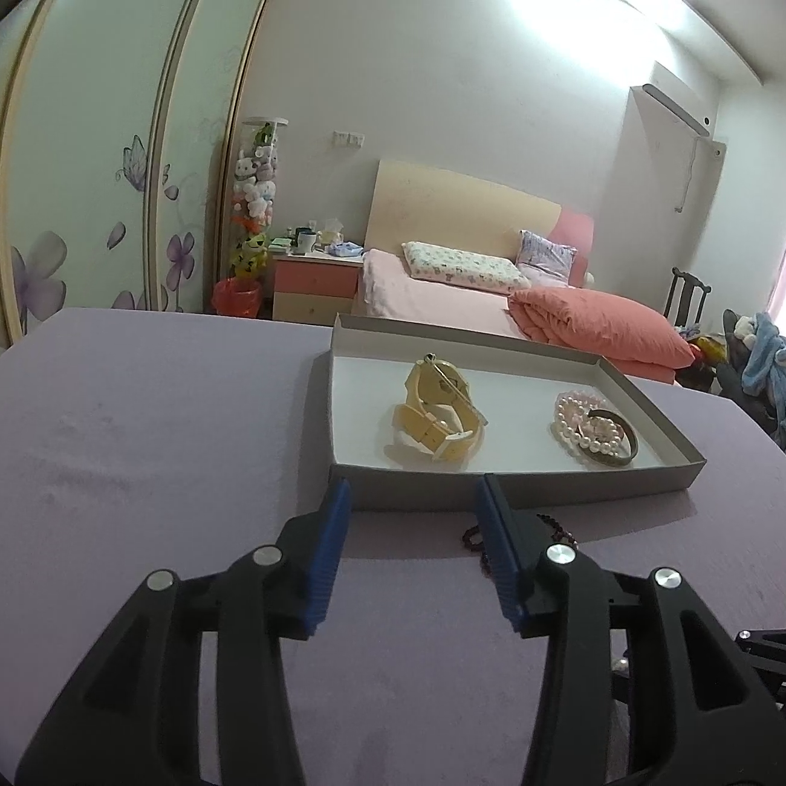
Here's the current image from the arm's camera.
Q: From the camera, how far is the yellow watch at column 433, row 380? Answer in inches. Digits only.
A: 11.3
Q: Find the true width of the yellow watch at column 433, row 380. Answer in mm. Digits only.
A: 70
